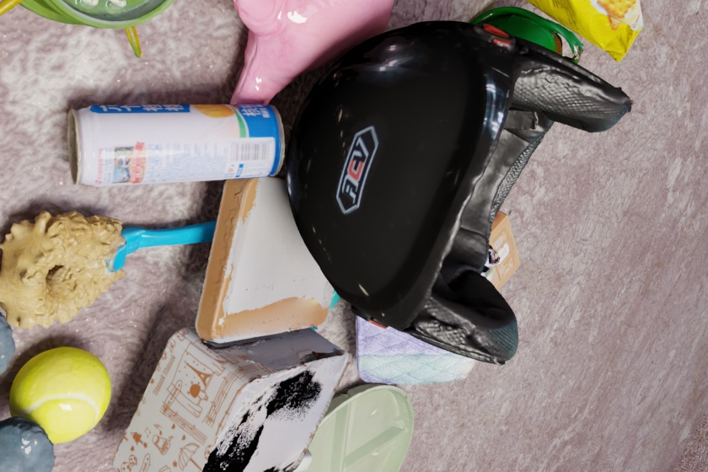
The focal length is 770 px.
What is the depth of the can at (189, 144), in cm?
52.8
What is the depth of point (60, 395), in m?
0.51
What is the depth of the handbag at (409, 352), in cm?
77.6
